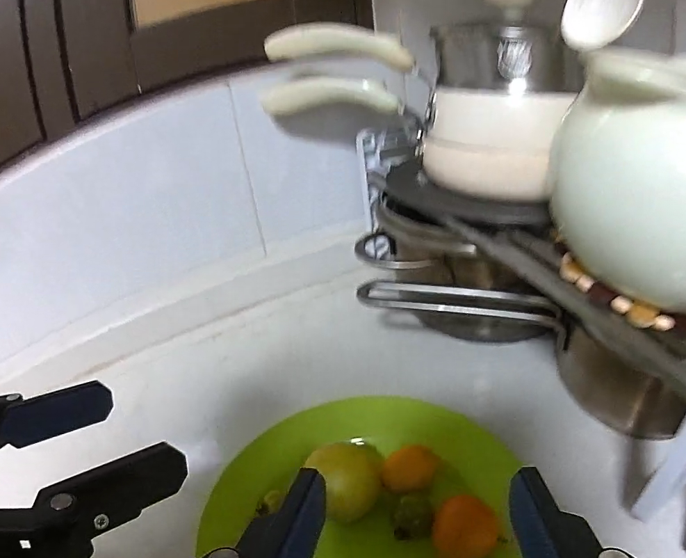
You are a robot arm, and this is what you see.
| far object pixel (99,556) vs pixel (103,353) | pixel (103,353) |
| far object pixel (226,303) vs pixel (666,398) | pixel (226,303) |
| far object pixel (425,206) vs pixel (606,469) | pixel (425,206) |
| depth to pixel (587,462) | 24.4 cm |
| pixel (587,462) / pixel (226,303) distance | 39.4 cm |
